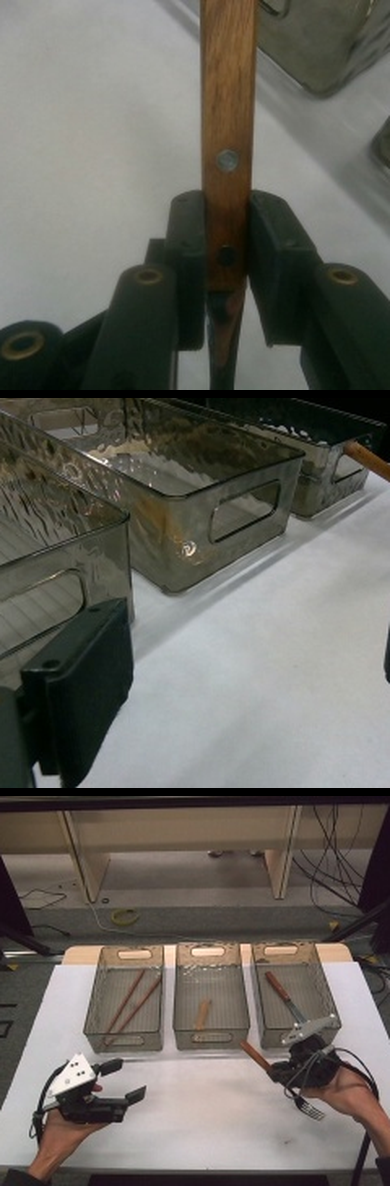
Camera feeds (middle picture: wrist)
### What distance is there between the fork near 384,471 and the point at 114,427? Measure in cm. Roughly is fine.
33

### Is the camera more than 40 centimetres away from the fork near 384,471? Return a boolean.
False

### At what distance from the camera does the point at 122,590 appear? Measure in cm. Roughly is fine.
21

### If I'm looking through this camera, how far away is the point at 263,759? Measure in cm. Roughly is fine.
17

